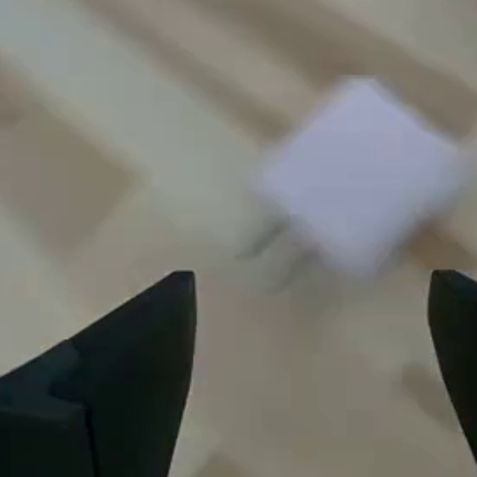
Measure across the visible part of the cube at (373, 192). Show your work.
True size ≈ 4.1 cm
Opposite edges: (304, 121), (411, 231)
Apparent size = √((411 − 304)² + (231 − 121)²) = 153 px
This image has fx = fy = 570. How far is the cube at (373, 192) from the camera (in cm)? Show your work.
Depth = focal length × true size ÷ apparent size = 570 × 4.1 ÷ 153 = 15.3 cm
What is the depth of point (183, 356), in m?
0.09
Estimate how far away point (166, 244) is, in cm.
17.7
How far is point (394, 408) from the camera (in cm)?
15.0
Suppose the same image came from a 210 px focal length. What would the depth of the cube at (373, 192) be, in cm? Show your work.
Depth = focal length × true size ÷ apparent size = 210 × 4.1 ÷ 153 = 5.6 cm
